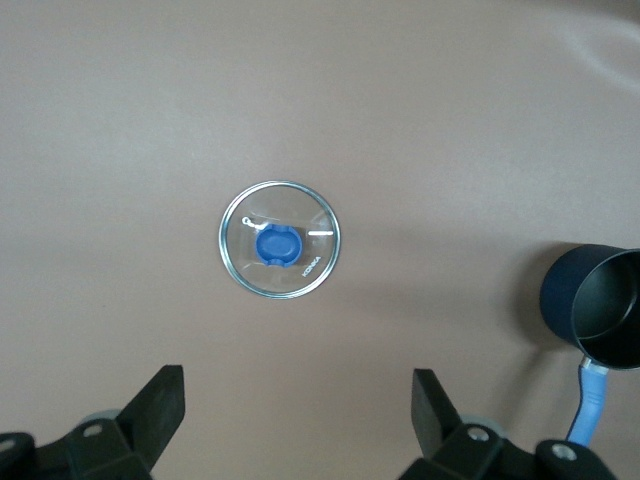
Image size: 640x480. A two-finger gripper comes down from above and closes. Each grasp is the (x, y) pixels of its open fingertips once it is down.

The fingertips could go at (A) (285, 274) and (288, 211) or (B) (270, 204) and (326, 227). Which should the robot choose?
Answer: A

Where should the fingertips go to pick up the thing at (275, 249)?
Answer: [[251, 231], [307, 254]]

